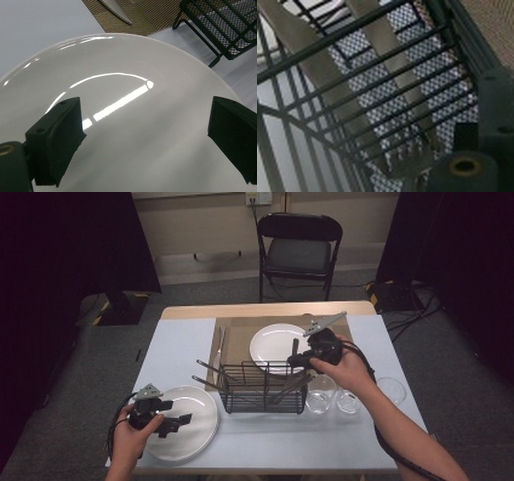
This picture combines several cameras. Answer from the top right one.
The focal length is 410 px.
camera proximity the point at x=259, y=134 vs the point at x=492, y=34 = the point at x=259, y=134
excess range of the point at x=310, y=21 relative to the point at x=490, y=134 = 19.9 centimetres
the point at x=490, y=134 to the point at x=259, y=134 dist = 9.4 centimetres
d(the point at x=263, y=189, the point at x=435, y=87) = 12.9 centimetres
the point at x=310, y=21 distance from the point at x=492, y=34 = 12.2 centimetres
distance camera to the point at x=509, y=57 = 27.3 centimetres
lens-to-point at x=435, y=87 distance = 27.6 centimetres
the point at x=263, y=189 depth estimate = 29.4 centimetres
